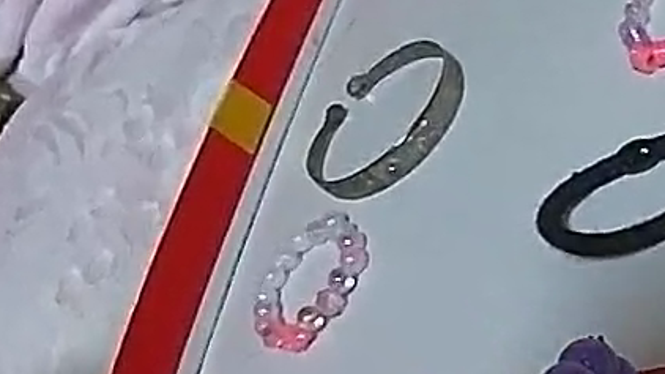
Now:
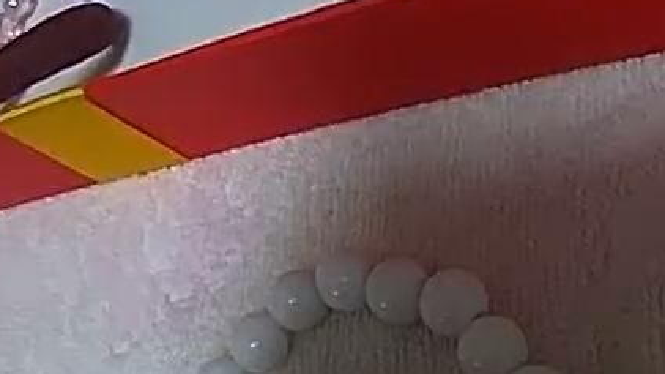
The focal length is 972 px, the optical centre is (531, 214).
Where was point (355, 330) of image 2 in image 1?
out of view
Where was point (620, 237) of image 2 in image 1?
out of view
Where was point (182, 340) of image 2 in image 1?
out of view
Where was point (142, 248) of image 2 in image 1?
out of view
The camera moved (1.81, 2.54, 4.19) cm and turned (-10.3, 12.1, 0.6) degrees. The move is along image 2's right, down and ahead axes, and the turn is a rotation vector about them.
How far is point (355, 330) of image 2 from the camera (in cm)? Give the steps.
Match in image 1: out of view, so can't triangulate
Estimated depth ~ 14.7 cm
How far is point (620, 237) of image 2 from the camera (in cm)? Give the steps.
Match in image 1: out of view, so can't triangulate
Estimated depth ~ 13.7 cm
